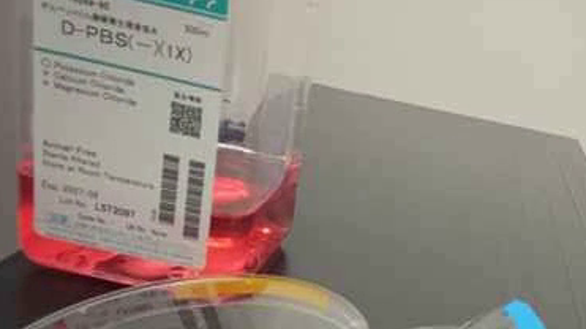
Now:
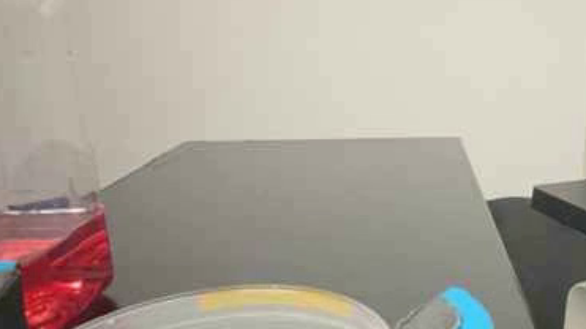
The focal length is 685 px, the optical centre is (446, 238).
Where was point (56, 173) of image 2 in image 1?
[282, 122]
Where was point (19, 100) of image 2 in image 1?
[278, 47]
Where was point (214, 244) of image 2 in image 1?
[368, 210]
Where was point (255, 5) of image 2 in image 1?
out of view
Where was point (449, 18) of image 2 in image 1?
[574, 12]
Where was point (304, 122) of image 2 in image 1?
[404, 83]
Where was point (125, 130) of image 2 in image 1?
hidden
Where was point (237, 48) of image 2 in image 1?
out of view
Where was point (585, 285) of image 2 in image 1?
out of view
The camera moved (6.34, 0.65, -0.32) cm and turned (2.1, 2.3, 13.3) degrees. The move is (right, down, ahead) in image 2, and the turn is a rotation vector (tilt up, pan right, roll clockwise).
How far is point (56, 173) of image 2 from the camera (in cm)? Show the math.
In image 1: (282, 122)
Lens distortion: small
Without the rotation = (282, 122) rotated by (-2.1, -2.3, -13.3) degrees = (234, 191)
Disparity in x = 234 - 56 = 178 px
Pixels from centre = 234 - 446 = -212 px
Depth = (focal length · move right - pixels from centre · move ahead) / disparity = (685 · 6.34 - (-212) · (-0.32)) / 178 = (4342.9 - 67.84) / 178 = 4275.06 / 178 = 24.0 cm
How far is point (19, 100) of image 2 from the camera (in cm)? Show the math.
In image 1: (278, 47)
Lens distortion: too large to triangulate
Estimated depth ≈ 22.6 cm
